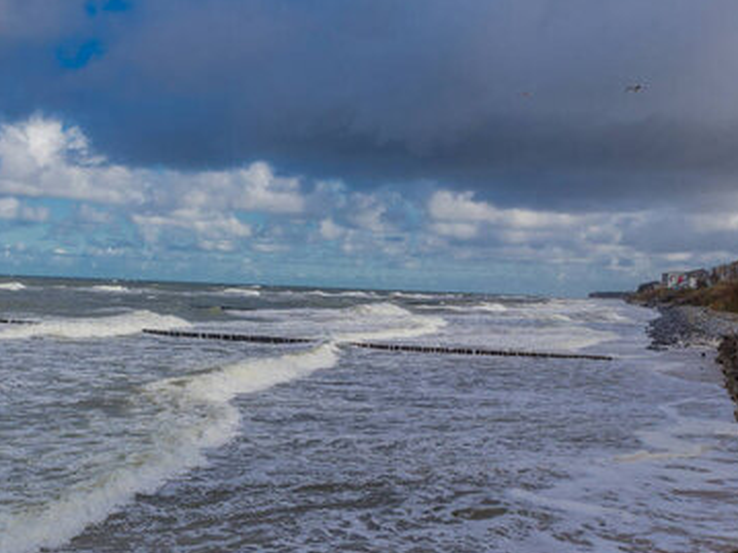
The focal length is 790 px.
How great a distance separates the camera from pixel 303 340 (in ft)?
120

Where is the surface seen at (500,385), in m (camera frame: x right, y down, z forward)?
(3.57, 2.97, 22.16)

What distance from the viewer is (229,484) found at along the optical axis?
10.3 meters

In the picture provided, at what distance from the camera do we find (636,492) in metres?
10.6

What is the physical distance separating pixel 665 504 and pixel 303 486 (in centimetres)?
444

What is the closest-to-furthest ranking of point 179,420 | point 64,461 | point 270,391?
point 64,461 < point 179,420 < point 270,391

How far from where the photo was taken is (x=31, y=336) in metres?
32.8

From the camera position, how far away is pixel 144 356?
1048 inches

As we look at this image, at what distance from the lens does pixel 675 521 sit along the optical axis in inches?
365

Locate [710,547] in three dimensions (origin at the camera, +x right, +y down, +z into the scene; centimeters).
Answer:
(339, 270, 831)

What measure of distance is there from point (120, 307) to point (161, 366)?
147ft

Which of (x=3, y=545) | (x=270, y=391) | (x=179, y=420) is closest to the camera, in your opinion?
(x=3, y=545)

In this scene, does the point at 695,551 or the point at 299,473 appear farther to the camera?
the point at 299,473

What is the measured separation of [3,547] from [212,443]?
5.39m

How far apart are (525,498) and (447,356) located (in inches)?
830

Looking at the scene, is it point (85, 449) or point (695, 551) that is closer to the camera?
point (695, 551)

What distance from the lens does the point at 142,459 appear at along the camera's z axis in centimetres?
1115

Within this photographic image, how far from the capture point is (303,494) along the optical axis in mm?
9936

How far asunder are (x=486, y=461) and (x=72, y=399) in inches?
361

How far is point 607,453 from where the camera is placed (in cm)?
1300

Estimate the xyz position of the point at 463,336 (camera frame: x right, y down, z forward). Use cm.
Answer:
(503, 319, 4330)

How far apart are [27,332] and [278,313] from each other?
3303 centimetres

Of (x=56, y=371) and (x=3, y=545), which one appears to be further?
(x=56, y=371)
